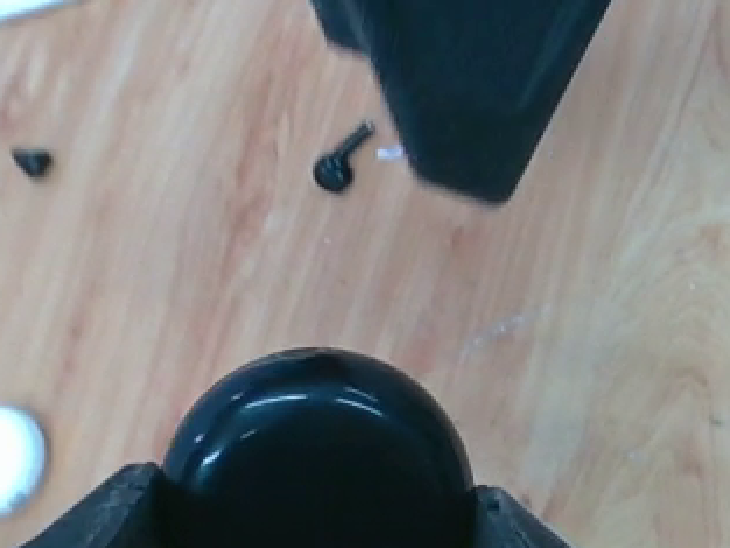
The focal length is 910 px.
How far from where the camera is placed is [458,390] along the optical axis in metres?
0.326

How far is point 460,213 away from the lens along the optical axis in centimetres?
35.3

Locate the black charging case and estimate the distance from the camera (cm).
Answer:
(311, 490), 12.9 cm

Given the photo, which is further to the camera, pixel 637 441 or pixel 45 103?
pixel 45 103

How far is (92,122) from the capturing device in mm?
476

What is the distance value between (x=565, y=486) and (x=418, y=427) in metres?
0.181

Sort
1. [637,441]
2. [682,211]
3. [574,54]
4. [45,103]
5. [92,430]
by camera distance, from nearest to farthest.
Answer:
[574,54], [637,441], [682,211], [92,430], [45,103]

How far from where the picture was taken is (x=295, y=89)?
41.6 cm

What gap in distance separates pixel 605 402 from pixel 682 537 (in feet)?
0.163

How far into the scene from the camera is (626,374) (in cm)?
30.1

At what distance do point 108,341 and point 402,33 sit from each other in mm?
345

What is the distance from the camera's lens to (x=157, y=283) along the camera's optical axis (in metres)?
0.415

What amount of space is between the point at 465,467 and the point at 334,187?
252 millimetres

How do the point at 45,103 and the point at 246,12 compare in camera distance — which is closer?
the point at 246,12

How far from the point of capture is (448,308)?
0.340 meters

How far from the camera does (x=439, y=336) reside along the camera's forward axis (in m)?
0.338

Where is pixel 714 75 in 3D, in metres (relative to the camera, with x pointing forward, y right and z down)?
(0.325, 0.119, -0.067)

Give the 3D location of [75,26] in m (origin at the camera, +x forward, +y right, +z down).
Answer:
(0.510, -0.159, -0.135)
